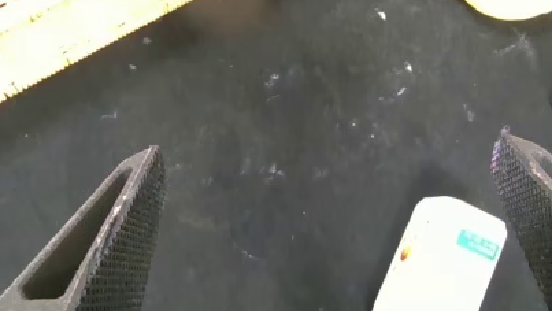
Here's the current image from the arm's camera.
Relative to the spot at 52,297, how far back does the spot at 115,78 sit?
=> 18.6 cm.
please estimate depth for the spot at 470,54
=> 28.2 cm.
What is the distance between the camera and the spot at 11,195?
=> 25.2 cm.
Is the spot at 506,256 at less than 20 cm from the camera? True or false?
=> False.
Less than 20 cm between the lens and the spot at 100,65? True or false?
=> False.
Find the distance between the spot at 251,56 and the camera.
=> 27.1 cm.
